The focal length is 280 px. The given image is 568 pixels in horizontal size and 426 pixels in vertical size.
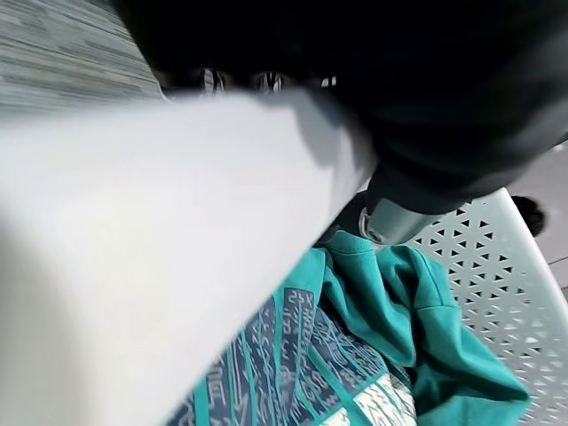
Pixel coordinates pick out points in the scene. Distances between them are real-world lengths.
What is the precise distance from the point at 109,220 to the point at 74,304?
0.039 ft

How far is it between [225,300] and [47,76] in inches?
44.62

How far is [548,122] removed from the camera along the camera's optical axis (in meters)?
0.048

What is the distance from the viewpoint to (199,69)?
67 millimetres

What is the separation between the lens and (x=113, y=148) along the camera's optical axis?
40 mm

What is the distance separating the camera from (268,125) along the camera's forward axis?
0.057 metres

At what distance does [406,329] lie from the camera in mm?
183

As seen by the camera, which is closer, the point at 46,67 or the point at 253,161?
the point at 253,161

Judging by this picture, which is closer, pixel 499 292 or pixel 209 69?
pixel 209 69

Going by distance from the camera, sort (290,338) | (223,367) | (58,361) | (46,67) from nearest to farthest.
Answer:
(58,361) < (223,367) < (290,338) < (46,67)

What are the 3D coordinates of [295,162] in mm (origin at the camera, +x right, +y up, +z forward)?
(1, 15, 61)

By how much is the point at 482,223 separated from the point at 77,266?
0.809 ft

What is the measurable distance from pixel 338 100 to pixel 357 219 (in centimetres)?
6.2

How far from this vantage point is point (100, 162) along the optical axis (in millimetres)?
40

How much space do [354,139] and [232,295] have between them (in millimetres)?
48

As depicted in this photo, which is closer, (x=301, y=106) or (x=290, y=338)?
(x=301, y=106)

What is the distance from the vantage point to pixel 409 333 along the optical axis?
0.183 m

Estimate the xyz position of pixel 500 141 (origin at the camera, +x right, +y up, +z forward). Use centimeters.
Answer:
(4.0, 1.7, 5.3)

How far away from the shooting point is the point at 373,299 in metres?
0.183

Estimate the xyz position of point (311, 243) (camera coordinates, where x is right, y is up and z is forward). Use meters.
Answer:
(0.006, -0.004, 0.075)

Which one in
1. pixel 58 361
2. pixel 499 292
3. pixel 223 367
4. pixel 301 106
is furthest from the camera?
pixel 499 292

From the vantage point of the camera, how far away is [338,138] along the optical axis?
68 mm

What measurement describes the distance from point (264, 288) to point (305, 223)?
0.062 ft
